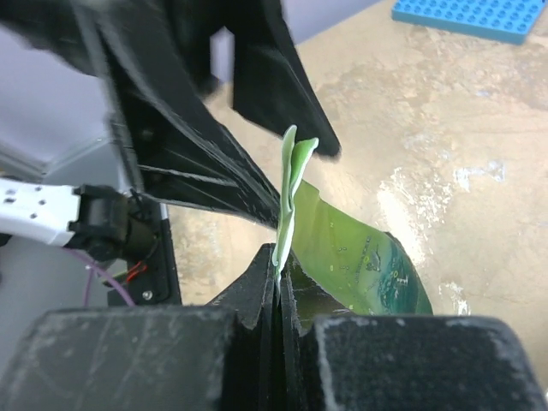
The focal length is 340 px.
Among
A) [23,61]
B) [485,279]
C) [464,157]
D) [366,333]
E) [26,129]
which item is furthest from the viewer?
[26,129]

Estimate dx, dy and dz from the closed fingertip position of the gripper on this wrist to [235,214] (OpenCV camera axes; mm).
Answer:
(-22, -16, 24)

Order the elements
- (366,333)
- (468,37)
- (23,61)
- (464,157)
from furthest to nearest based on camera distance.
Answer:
(23,61)
(468,37)
(464,157)
(366,333)

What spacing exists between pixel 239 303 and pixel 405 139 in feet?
1.422

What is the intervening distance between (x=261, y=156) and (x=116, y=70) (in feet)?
1.381

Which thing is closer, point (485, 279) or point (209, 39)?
point (209, 39)

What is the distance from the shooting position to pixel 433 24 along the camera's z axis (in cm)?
49.7

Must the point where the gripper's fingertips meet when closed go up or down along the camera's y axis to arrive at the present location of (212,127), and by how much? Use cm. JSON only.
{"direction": "up", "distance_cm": 5.2}

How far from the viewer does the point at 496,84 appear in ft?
1.443

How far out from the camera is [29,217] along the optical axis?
1.219ft

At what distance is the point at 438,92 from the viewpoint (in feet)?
1.524

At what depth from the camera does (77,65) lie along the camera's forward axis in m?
0.160

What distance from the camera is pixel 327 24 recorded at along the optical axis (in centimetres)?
59.0

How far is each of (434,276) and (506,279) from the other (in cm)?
7.2

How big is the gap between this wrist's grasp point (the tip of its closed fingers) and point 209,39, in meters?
0.108

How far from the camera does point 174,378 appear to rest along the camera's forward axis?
0.098 ft

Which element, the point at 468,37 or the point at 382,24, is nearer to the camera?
the point at 468,37

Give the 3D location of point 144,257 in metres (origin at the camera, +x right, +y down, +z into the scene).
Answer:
(-0.210, 0.072, 0.517)

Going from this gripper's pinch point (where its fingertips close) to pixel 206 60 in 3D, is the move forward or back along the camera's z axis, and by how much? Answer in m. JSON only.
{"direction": "forward", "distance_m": 0.020}

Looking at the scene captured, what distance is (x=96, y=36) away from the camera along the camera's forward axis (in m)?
0.103

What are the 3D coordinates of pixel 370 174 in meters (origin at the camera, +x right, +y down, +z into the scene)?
(0.122, -0.050, 0.458)

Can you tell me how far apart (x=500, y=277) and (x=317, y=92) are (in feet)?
1.192

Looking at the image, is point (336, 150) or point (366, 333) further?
point (336, 150)

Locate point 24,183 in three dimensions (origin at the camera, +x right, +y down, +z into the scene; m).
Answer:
(-0.292, -0.031, 0.379)

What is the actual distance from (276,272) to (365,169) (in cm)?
38.3

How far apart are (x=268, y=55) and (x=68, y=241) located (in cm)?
36.3

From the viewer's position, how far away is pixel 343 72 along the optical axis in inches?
21.04
